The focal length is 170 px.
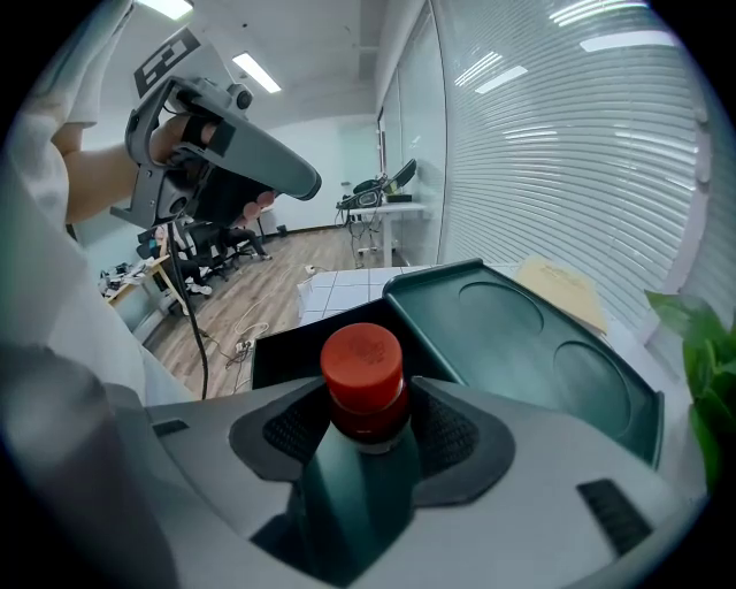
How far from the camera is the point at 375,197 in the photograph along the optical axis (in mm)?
1350

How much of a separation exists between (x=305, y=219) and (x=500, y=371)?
14.994 feet

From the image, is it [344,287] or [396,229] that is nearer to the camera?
[344,287]

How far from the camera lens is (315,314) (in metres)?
0.25

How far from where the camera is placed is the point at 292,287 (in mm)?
1929

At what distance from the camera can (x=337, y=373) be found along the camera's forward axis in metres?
0.07

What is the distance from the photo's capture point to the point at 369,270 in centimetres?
35.8

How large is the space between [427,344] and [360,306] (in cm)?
7.1

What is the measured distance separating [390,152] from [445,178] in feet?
6.64

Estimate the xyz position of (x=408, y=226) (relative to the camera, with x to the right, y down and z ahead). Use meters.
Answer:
(0.442, -0.771, 1.898)

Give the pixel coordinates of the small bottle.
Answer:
(361, 369)

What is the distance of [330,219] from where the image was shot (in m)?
3.96

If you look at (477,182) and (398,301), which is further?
(477,182)

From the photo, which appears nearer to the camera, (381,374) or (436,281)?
(381,374)

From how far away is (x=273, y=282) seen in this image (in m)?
2.05

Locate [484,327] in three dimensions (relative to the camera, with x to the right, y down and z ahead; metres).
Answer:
(0.091, 0.027, 0.123)

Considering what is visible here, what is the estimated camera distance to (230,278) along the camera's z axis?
2.24m

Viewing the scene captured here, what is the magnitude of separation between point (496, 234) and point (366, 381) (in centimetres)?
80.9
